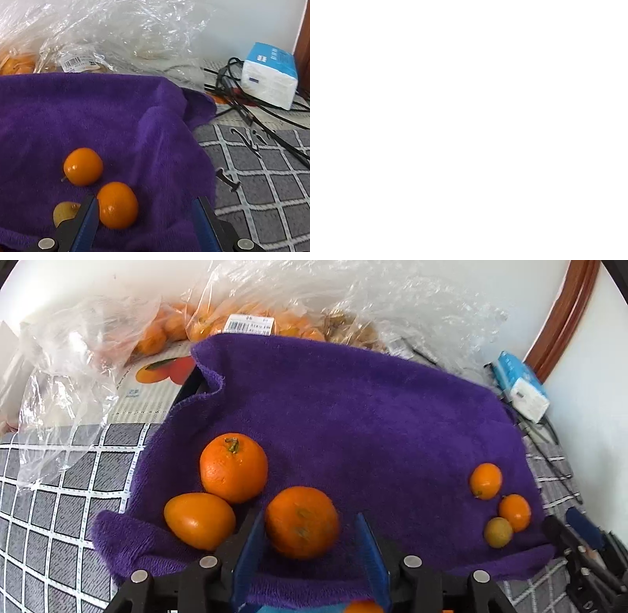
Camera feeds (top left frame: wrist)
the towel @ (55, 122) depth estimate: 0.24 metres
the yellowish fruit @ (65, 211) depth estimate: 0.14 metres
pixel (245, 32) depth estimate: 0.41 metres
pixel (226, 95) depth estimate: 0.31 metres
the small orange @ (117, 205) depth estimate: 0.14 metres
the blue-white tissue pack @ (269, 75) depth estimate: 0.29 metres
